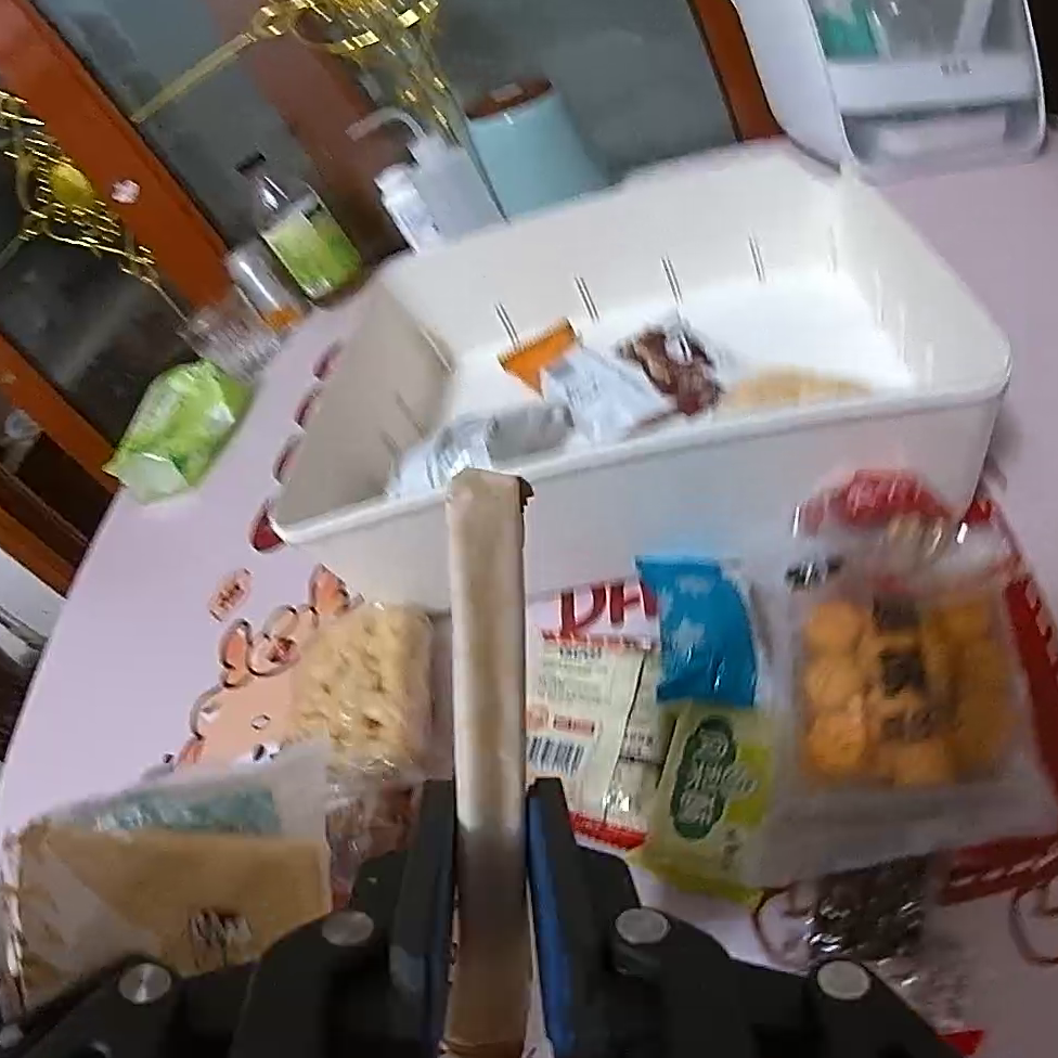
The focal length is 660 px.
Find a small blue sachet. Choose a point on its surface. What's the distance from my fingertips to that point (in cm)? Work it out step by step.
Where the fingertips would meet: pixel (494, 807), depth ~ 12.9 cm
Small blue sachet: pixel (692, 637), depth ~ 22.4 cm
Ahead = object depth - fingertip depth = 22.4 - 12.9 = 9.5 cm
Right of the fingertips ~ 7.0 cm
Down from the fingertips ~ -3.2 cm
Straight-line distance = sqrt(ahead**2 + right**2 + down**2) = sqrt(9.5**2 + 7.0**2 + (-3.2)**2) = 12.2 cm
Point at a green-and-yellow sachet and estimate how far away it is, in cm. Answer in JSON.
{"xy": [702, 765], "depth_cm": 21.4}
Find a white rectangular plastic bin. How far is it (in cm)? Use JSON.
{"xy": [647, 484], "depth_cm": 22.8}
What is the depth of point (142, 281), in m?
0.723
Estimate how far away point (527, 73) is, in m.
0.496
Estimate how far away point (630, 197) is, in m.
0.332
